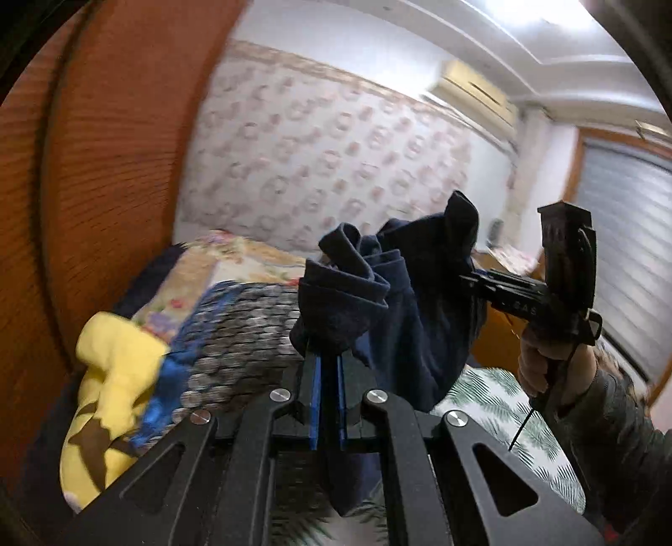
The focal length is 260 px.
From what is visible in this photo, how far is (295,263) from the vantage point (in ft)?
4.263

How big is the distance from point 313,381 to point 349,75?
207.2cm

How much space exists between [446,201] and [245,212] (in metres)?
1.614

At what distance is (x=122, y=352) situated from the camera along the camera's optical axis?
0.880 feet

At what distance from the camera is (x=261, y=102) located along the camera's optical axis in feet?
4.850

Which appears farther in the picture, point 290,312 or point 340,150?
point 340,150

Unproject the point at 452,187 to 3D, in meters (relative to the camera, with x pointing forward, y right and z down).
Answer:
(1.907, 1.029, -0.813)

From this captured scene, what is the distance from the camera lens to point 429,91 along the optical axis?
1.502 meters

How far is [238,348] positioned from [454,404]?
1.117ft

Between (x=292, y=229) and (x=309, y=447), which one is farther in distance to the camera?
(x=292, y=229)

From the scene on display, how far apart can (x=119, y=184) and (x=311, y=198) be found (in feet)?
4.862

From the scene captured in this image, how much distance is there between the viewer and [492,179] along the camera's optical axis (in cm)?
189.0

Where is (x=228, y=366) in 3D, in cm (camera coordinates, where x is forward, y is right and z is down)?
(20.3, -8.6, 7.0)

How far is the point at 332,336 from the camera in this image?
0.384 feet

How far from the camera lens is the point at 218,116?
147.6cm

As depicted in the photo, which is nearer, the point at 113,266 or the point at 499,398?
the point at 499,398

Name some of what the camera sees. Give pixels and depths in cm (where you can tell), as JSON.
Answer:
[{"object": "palm-leaf sheet", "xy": [496, 403], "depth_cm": 37.6}, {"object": "small navy blue garment", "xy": [403, 303]}, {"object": "grey-blue patterned cloth", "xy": [244, 336], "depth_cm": 23.6}, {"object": "yellow garment", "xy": [109, 378]}]

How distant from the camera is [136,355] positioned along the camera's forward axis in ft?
0.934
